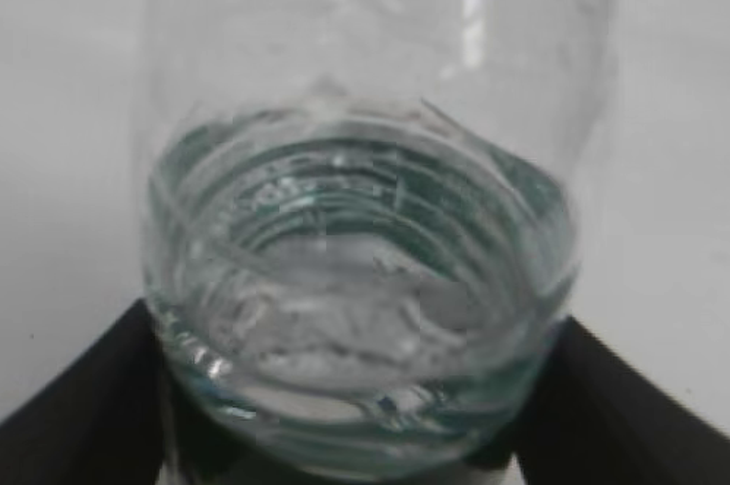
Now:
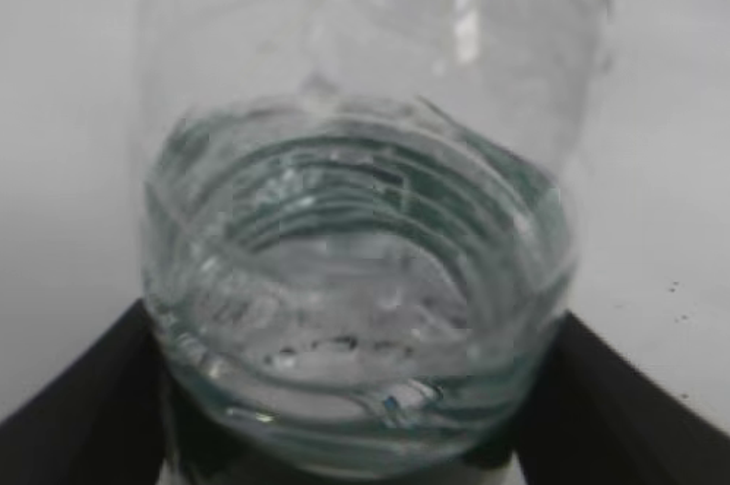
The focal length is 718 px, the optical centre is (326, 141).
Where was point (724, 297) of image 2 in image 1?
hidden
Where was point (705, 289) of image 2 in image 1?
hidden
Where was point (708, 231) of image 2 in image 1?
[614, 320]
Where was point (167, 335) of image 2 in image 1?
on the gripper
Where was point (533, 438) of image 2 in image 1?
on the gripper
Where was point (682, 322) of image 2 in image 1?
hidden
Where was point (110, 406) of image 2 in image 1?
on the gripper
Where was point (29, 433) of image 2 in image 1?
on the gripper
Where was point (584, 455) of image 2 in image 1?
on the gripper
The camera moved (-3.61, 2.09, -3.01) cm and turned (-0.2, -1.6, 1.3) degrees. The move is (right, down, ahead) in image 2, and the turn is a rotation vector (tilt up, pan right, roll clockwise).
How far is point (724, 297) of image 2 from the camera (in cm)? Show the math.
Same point in image 1: hidden, so can't triangulate
Depth by eye ~ 22.5 cm
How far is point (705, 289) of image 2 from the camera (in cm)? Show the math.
Same point in image 1: hidden, so can't triangulate
Depth by eye ~ 22.7 cm
